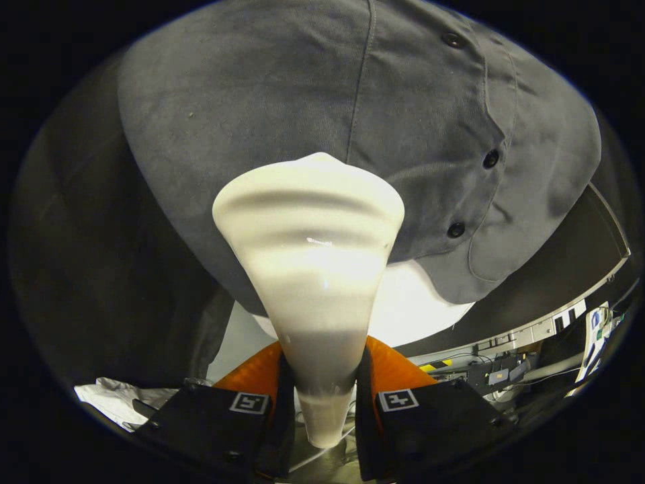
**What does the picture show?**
A gripper with black and orange fingers holds a glossy, off-white, cone-shaped object in front of a grey garment with dark buttons.

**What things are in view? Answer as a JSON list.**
["off-white cone-shaped object", "grey garment with dark buttons", "black and orange gripper fingers", "square black-and-white markers", "yellow and black striped strip", "cables"]

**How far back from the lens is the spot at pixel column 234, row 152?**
0.089 m

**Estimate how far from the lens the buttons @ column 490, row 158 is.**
0.086 m

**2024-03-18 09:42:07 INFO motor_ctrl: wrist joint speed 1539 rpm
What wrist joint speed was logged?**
The logged wrist joint speed was 1539 rpm.

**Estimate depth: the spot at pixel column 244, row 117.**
0.076 m

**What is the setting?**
An indoor workspace with equipment and cables

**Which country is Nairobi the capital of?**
Kenya

